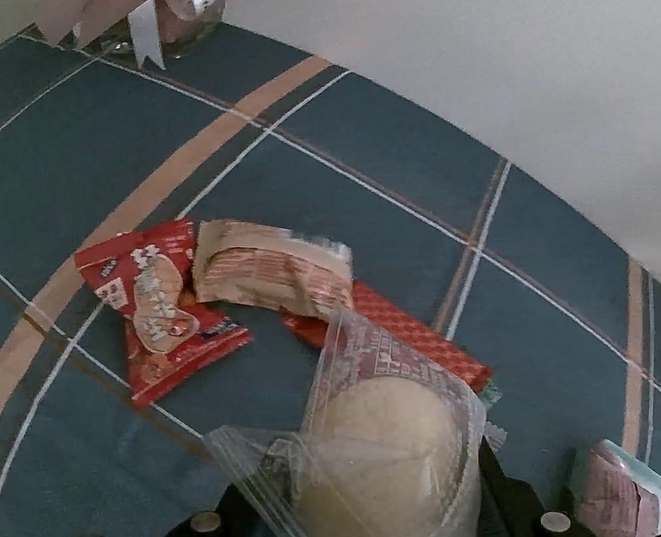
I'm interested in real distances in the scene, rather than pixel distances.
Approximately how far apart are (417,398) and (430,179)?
283mm

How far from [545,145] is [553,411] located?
283 mm

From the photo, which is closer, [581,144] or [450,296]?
[450,296]

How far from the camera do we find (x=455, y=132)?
16.16 inches

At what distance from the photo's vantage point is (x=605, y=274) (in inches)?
14.45

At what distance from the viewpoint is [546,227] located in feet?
1.221

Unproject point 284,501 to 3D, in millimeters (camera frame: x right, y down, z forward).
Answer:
(-12, 54, 83)

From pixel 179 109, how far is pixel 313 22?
188 mm

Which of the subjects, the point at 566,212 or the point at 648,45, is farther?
the point at 566,212

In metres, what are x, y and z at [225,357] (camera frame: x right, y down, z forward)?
(-0.062, 0.050, 0.225)

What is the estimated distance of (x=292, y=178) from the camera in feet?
1.021

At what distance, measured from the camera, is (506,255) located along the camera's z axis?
0.330 m

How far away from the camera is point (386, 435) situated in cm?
9.6

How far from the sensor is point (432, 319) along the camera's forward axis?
0.903 feet

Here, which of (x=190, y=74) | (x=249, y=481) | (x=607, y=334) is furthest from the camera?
(x=190, y=74)

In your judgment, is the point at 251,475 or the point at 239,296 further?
the point at 239,296

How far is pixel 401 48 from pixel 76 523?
478 mm

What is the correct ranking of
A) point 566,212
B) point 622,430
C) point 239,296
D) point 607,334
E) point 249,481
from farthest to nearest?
point 566,212 → point 607,334 → point 622,430 → point 239,296 → point 249,481

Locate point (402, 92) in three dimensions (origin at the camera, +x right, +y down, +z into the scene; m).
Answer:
(0.074, -0.199, 0.418)

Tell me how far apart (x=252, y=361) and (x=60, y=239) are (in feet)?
0.536

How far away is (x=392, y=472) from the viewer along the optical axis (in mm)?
88

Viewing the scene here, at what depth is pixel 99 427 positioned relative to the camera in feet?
0.606
